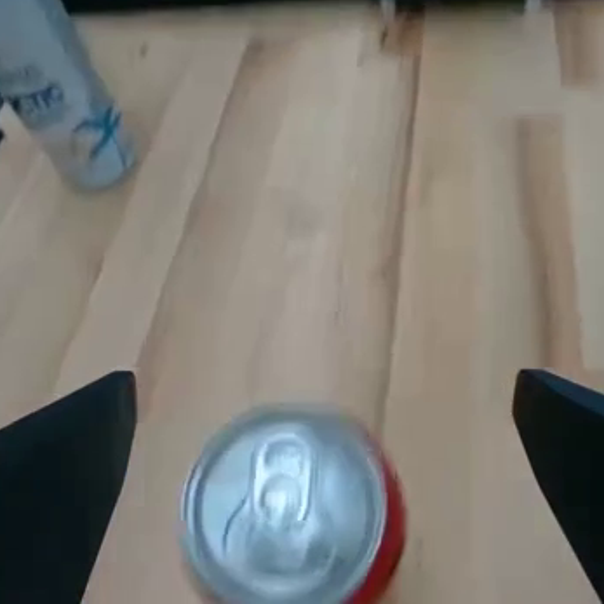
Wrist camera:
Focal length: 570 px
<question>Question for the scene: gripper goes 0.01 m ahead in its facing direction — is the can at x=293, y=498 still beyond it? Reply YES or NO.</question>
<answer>YES.</answer>
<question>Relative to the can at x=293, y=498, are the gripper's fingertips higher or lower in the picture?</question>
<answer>Higher.</answer>
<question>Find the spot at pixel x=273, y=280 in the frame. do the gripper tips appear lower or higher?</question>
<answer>Lower.</answer>
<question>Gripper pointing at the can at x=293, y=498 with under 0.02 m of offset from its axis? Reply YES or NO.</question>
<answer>NO.</answer>
